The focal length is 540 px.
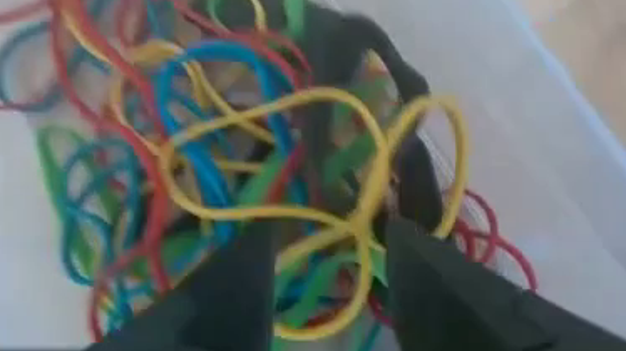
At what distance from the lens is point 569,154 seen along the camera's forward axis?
183 mm

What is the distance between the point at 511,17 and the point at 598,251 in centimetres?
8.2

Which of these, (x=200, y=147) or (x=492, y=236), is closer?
(x=200, y=147)

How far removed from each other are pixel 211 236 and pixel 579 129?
0.410 feet

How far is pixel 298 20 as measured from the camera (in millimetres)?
159

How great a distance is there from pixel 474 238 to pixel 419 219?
0.028 meters

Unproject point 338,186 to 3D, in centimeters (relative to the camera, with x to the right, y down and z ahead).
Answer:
(0.7, 0.3, 14.7)

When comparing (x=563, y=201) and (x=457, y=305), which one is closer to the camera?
(x=457, y=305)

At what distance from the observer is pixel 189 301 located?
0.070m

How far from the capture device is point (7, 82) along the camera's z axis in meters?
0.191

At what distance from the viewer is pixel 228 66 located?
15.7cm

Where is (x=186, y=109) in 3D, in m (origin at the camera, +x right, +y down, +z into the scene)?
(-0.036, -0.019, 0.154)

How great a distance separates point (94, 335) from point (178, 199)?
5.6 centimetres

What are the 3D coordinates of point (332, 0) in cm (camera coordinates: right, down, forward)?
(0.7, -6.2, 19.1)

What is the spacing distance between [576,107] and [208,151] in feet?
0.402

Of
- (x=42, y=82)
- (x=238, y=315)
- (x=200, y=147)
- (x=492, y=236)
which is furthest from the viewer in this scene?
(x=42, y=82)

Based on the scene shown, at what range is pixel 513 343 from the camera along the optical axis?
0.206 ft

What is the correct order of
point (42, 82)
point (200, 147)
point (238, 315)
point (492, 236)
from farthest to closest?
point (42, 82)
point (492, 236)
point (200, 147)
point (238, 315)

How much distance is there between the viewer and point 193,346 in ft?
0.194

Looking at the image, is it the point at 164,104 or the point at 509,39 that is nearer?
the point at 164,104

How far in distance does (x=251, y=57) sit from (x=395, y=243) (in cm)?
7.1

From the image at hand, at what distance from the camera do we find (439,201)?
0.152 m

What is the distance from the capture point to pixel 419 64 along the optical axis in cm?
18.8
